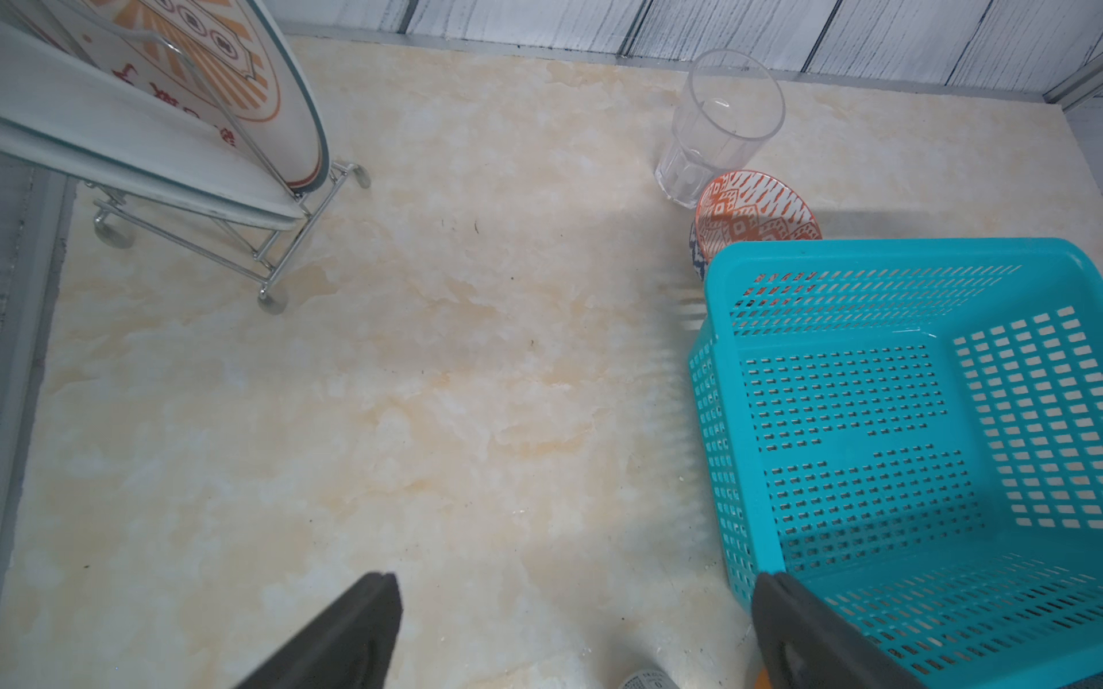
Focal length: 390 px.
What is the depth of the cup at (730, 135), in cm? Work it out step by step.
Physical size ≈ 7.1 cm
Endpoints: (674, 115), (761, 147)
Apparent size = √((761 − 674)² + (147 − 115)²) = 93 px
Distance from the camera = focal length × physical size ÷ apparent size = 390 × 7.1 ÷ 93 = 29.8 cm
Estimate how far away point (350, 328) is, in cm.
28.6
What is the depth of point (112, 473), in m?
0.24
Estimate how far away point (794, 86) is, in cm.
45.1
